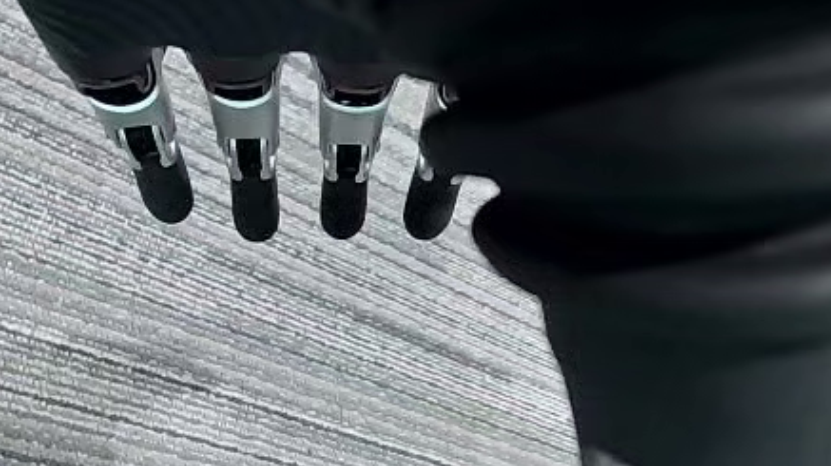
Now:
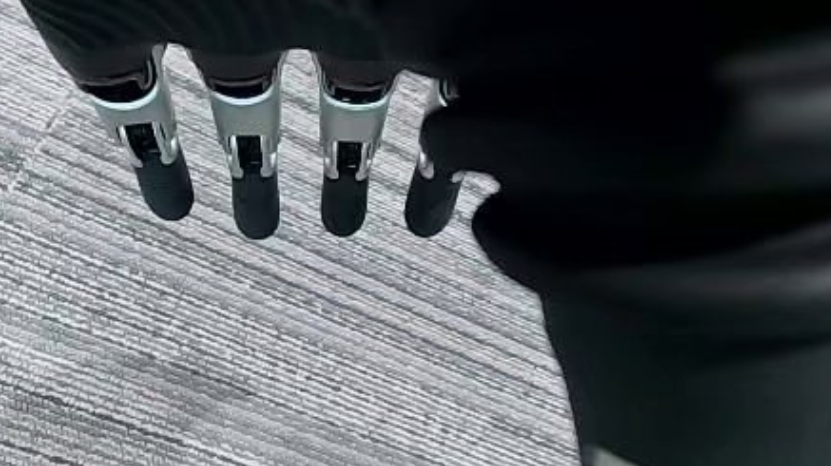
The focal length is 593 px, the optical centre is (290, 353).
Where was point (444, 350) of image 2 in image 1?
hidden
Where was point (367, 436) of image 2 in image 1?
[31, 256]
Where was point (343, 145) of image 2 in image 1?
on the gripper
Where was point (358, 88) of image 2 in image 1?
on the gripper
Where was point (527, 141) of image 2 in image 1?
on the gripper
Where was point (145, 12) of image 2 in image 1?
on the gripper
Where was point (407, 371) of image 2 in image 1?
[99, 192]
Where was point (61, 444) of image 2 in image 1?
out of view
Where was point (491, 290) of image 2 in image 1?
hidden
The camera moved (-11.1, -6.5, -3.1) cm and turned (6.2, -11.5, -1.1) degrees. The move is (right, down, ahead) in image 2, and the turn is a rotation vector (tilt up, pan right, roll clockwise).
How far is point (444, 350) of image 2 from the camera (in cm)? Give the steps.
Match in image 1: hidden, so can't triangulate
Depth ~ 40.1 cm
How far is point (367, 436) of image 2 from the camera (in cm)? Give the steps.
Match in image 1: (31, 256)
Lens distortion: small
Corrected for the turn = (31, 256) rotated by (-6.2, 11.5, 1.1) degrees = (166, 322)
Shift in x = 166 - 367 = -201 px
Pixels from centre = 166 - 290 = -124 px
Depth = (focal length * move right - pixels from centre * move ahead) / shift = (593 * (-11.1) - (-124) * (-3.1)) / (-201) = (-6582.3 - 384.4) / (-201) = -6966.7 / (-201) = 34.7 cm
